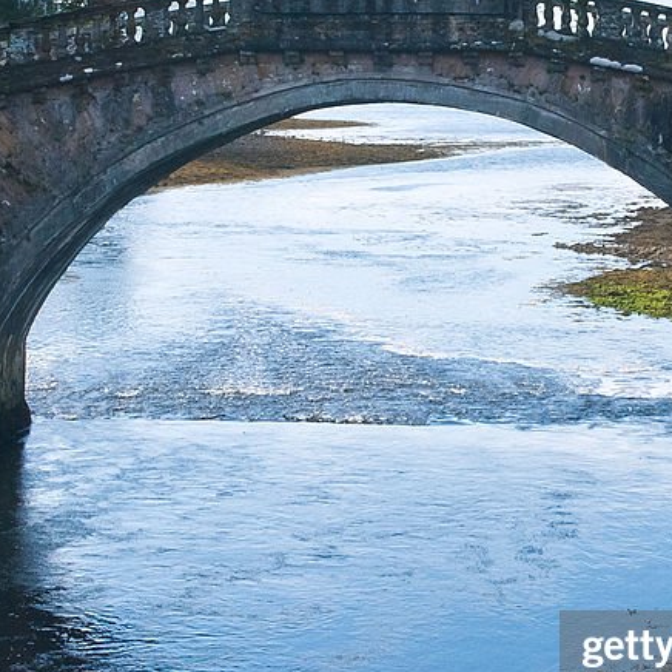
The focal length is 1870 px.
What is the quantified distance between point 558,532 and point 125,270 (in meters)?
32.6

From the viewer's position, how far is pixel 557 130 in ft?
94.7

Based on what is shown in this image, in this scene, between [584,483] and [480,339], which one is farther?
[480,339]

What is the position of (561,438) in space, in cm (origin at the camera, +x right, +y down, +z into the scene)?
(399, 181, 3286)

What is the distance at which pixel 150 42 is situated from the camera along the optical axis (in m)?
29.2

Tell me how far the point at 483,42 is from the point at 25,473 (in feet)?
33.1

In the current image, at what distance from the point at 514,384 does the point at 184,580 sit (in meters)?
14.4

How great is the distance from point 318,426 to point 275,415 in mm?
1287

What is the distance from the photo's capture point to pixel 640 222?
6996 cm

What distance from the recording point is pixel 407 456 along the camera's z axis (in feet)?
104

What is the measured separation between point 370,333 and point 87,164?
16.5 metres

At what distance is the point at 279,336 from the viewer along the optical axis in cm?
4430

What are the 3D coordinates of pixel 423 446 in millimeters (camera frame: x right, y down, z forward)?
(1522, 1926, 32573)

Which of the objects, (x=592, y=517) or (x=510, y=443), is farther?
(x=510, y=443)

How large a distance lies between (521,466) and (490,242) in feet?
118

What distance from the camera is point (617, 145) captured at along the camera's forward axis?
28475 mm

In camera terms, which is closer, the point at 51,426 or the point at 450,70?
the point at 450,70

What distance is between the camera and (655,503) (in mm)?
28123

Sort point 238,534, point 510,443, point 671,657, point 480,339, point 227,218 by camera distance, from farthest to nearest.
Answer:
point 227,218, point 480,339, point 510,443, point 238,534, point 671,657

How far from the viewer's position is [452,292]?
2079 inches

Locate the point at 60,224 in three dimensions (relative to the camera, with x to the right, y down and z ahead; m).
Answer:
(-4.32, -1.75, 29.66)

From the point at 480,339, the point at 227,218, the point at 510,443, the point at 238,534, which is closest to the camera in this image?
the point at 238,534

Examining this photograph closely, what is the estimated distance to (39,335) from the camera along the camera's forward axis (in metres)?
44.7
